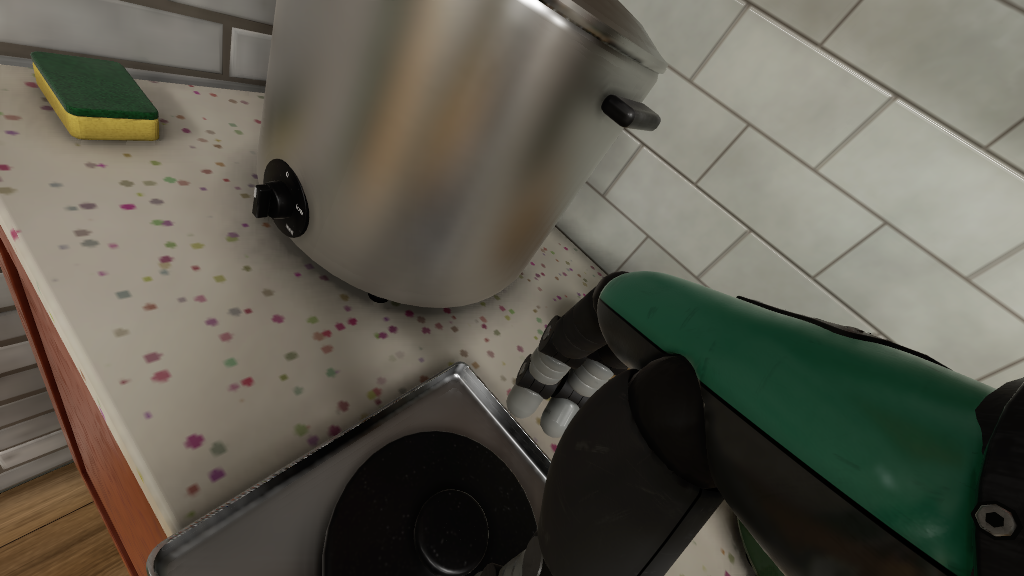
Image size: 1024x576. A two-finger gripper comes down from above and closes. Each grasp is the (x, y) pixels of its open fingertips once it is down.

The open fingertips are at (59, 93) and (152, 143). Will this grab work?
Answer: No

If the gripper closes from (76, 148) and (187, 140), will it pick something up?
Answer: No

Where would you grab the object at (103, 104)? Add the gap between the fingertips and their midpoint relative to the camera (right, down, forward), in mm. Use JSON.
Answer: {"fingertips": [[36, 111], [166, 125]], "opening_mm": 89, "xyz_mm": [-396, -165, 389]}

